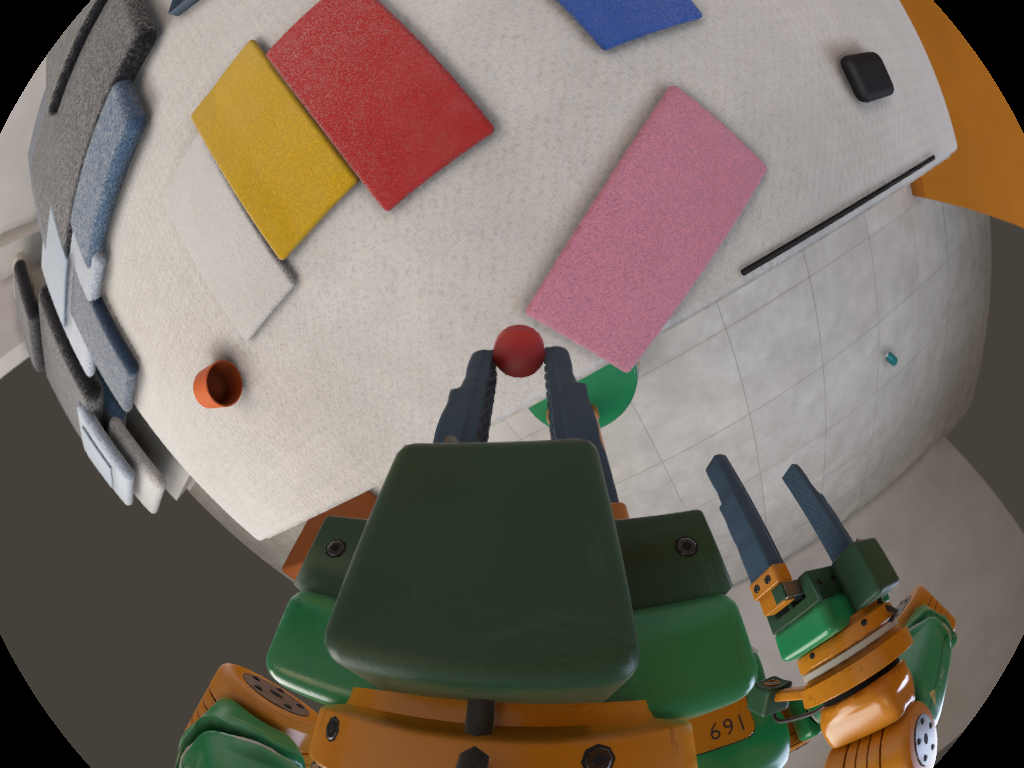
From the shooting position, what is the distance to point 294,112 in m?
0.239

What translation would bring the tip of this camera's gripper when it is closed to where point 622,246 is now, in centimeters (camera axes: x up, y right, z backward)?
(12.6, 10.5, -14.1)

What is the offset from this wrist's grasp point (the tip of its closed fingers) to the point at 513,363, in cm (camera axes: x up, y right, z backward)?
(-0.1, -0.3, 1.4)

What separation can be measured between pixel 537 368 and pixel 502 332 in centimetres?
2.3

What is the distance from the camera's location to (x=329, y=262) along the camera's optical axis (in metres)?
0.342

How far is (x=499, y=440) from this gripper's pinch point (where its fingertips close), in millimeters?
1218

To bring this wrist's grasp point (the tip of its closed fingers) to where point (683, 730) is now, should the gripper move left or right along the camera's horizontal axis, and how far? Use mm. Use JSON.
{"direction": "right", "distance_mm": 19}

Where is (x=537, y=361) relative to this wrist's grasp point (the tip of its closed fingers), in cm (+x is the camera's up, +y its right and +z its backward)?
(0.0, 0.8, 1.2)

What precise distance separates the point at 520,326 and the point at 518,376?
0.078 ft

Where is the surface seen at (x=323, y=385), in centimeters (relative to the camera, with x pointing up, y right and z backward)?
(-0.2, -25.9, -42.4)

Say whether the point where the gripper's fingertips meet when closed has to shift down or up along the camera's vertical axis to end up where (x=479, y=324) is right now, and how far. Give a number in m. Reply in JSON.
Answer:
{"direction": "up", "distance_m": 0.055}

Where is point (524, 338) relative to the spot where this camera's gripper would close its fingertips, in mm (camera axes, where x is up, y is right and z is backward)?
(10, 1, 17)

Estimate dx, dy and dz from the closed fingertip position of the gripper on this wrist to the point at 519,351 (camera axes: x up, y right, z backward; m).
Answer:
(0.004, -0.001, 0.016)

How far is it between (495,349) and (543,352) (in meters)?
0.022

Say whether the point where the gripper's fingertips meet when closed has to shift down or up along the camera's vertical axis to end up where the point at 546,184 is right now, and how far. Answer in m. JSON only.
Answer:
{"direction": "up", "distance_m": 0.185}

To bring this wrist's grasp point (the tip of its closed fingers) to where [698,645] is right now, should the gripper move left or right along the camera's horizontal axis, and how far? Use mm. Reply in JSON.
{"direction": "right", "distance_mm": 24}

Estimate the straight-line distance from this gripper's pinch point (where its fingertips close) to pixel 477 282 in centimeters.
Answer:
20.9

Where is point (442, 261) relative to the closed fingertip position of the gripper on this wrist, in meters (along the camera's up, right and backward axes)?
(0.118, -0.077, -0.171)

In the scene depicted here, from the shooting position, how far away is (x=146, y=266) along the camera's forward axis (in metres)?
0.331

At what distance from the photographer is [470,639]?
0.082 feet
